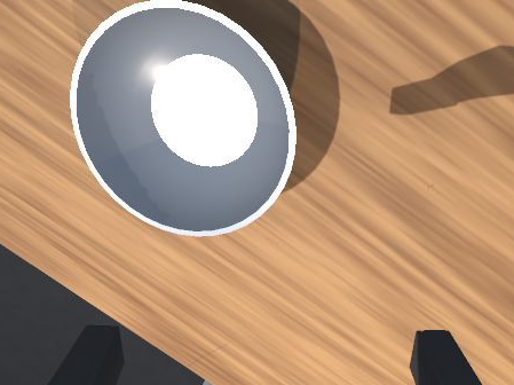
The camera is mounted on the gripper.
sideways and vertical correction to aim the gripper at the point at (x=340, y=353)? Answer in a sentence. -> To line the gripper up with the point at (x=340, y=353), it should move 4.6 centimetres right and 13.4 centimetres down.
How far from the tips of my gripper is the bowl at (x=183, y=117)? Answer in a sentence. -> The gap between the jaw tips and the bowl is about 17.0 centimetres.
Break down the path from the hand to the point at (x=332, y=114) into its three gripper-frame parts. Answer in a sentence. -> Getting the fingertips onto the point at (x=332, y=114) requires moving 3.2 centimetres right, 2.1 centimetres up and 14.8 centimetres forward.
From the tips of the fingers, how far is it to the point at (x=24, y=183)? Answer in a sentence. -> From the fingertips, the distance to the point at (x=24, y=183) comes to 25.3 centimetres.
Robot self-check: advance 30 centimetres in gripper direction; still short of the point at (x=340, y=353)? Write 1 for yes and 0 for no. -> 0
